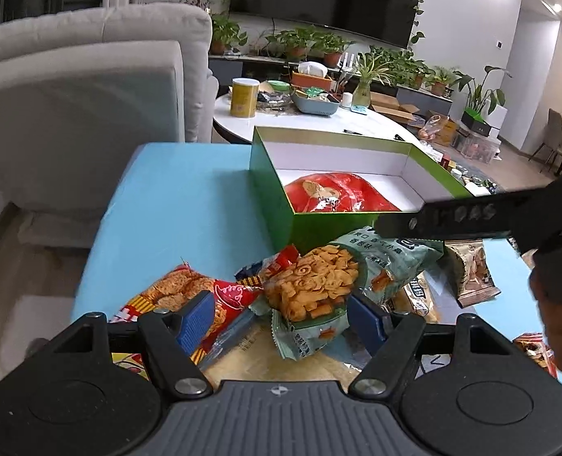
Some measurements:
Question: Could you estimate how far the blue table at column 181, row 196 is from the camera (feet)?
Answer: 1.2 feet

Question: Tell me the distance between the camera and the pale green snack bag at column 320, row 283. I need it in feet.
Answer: 0.6 feet

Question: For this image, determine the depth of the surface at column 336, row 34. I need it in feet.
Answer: 7.1 feet

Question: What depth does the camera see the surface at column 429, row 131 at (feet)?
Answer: 7.8 feet

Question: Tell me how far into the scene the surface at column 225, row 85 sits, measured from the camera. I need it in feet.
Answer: 7.0 feet

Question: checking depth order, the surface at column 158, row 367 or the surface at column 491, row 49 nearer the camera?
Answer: the surface at column 158, row 367

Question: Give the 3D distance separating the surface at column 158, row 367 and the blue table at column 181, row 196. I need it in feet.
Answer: 1.0 feet

